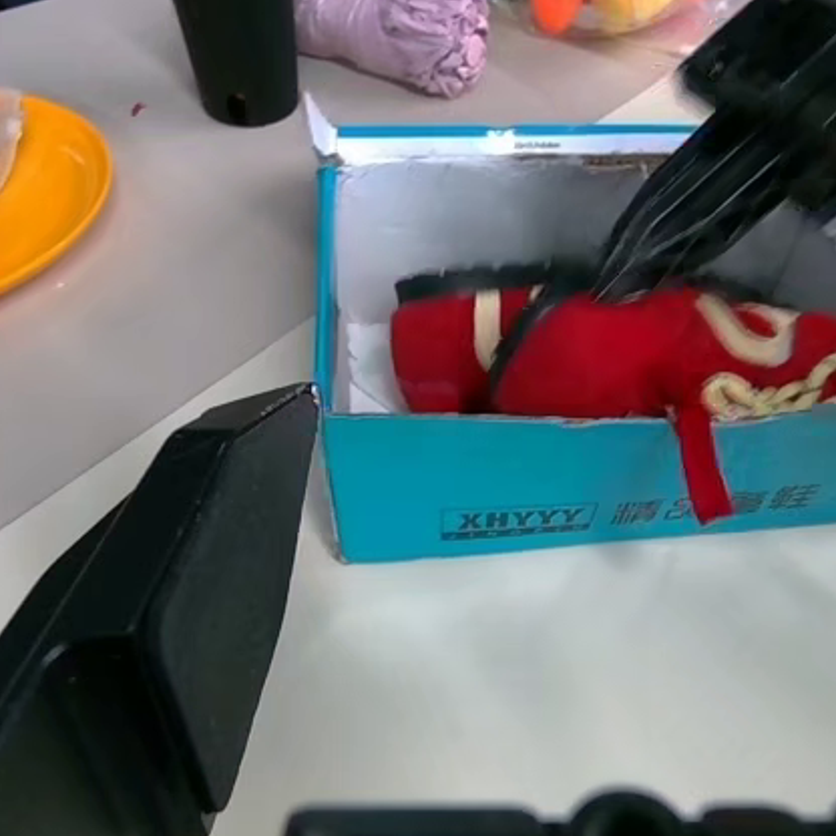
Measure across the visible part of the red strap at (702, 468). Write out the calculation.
Real span ~ 3.3 cm
Edge pixels: (687, 406), (715, 519)
Span in pixels = sqrt((715 - 687)**2 + (519 - 406)**2) = 116 px
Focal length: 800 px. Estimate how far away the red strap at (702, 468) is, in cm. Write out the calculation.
Depth = focal length * real span / span in pixels = 800 * 3.3 / 116 = 22.8 cm
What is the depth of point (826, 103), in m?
0.211
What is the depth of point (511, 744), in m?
0.237
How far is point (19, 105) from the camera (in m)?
0.392
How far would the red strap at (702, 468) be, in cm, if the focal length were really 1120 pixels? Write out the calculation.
Depth = focal length * real span / span in pixels = 1120 * 3.3 / 116 = 31.9 cm
